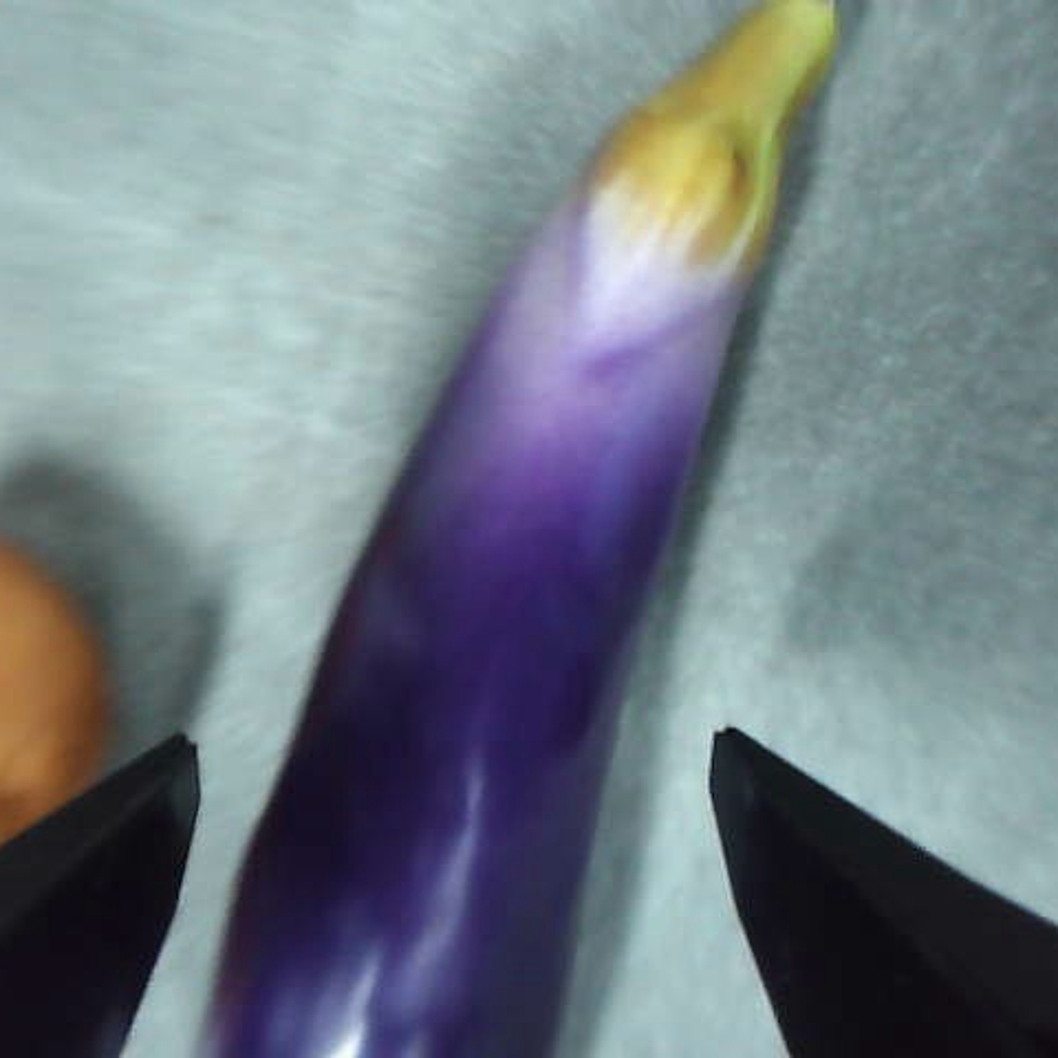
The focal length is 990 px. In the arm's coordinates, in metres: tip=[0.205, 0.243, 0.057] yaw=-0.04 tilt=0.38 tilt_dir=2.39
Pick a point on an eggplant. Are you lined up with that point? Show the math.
Eggplant: pixel (503, 640)
Where the gripper would land: (461, 764)
Error right in the picture ~ 0.008 m
Error up in the picture ~ 0.019 m
Picture right, in the arm's axes = (cos(yaw), sin(yaw)) = (cos(-0.04), sin(-0.04)) = (0.999, -0.040)
Picture up, in the arm's axes = (-sin(yaw), cos(yaw)) = (0.040, 0.999)
Move = error right * picture right + error up * picture up = 0.008 * (0.999, -0.040) + 0.019 * (0.040, 0.999) = (0.009, 0.019) m
Target = tip + move = (0.205, 0.243) + (0.009, 0.019) = (0.214, 0.262) m
Length of the move = sqrt(0.009**2 + 0.019**2) = 0.021 m
Lined up (within 0.02 m)? 0.021 >= 0.02, so no
